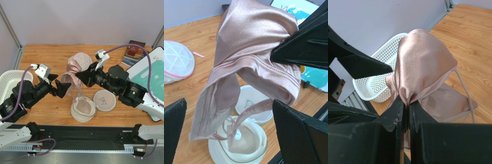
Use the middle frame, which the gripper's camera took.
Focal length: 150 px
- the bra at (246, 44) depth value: 13 cm
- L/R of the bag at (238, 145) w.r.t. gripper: right
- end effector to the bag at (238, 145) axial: 6 cm
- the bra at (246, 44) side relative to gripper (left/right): right
